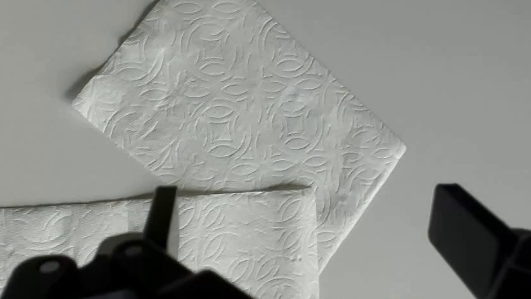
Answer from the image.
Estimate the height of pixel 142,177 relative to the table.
roughly 0 centimetres
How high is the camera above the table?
roughly 41 centimetres
